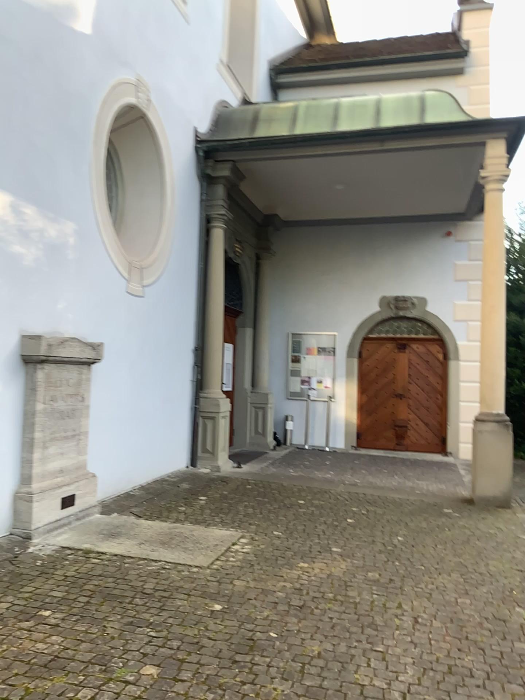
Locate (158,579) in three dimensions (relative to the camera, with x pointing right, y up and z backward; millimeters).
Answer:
(-678, -1566, -3830)

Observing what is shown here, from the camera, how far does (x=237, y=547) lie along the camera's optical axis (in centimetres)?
463

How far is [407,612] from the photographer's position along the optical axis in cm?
342

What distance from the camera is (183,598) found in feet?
11.6

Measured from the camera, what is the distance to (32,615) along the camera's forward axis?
10.4 feet

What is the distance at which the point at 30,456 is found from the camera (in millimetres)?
4797

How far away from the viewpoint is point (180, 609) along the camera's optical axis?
3352 mm

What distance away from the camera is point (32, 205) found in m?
4.73

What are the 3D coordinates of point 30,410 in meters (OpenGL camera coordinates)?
(-1.92, -0.56, -4.82)

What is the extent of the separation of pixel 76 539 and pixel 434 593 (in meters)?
2.70

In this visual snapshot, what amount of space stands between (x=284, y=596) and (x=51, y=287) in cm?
313

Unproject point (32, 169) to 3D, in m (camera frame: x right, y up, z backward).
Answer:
(-1.86, 1.40, -4.72)

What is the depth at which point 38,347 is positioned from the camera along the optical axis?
484 centimetres

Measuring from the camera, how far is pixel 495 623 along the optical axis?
3322mm

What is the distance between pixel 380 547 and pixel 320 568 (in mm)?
838
